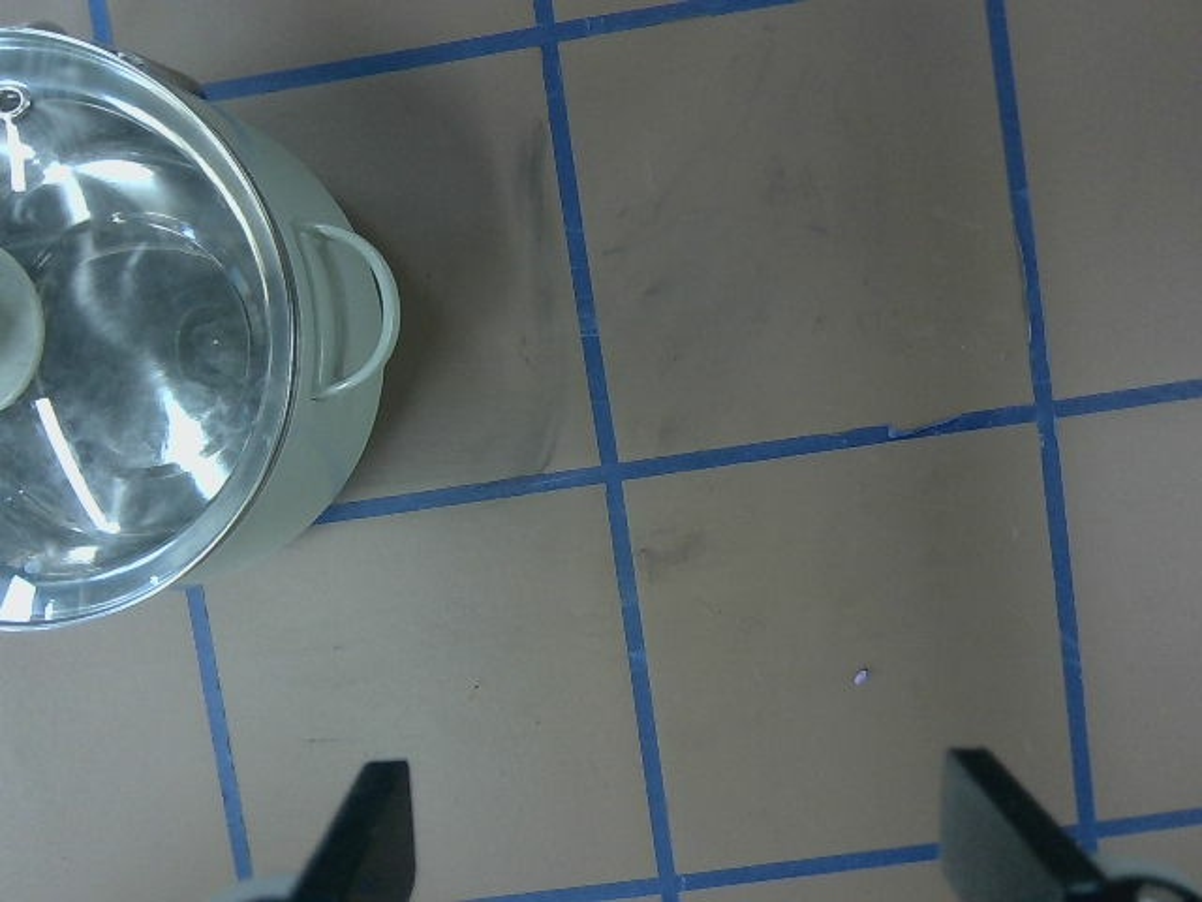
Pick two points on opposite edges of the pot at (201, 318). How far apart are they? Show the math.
Actual span ≈ 20.7 cm
Opposite edges: (200, 98), (200, 579)
Span in the image = 579 − 98 = 481 px
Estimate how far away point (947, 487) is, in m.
0.47
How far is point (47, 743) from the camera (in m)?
0.50
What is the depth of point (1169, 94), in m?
0.45
